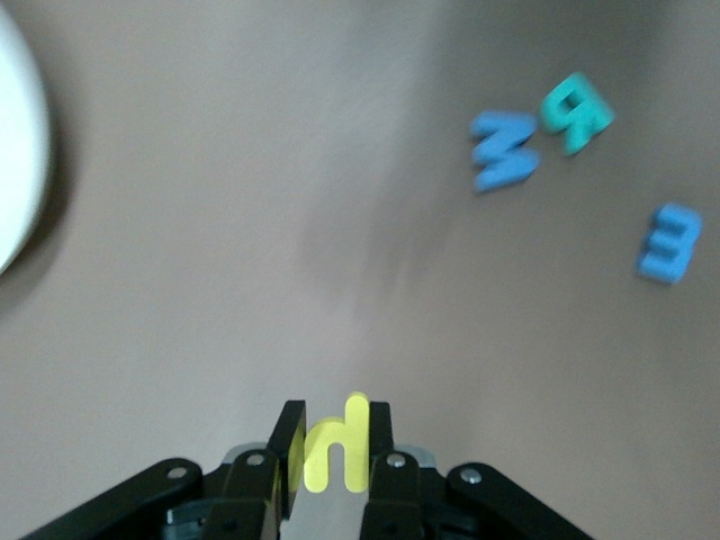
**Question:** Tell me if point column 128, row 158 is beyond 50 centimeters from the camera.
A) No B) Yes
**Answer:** A)

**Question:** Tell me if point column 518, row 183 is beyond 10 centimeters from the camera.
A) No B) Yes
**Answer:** B)

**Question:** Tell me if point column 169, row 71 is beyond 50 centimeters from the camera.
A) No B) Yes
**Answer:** A)

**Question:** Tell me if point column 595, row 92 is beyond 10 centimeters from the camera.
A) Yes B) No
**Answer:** A)

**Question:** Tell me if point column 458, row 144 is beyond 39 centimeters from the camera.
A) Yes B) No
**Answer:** B)

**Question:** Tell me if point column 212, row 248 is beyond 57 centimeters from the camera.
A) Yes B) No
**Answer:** B)

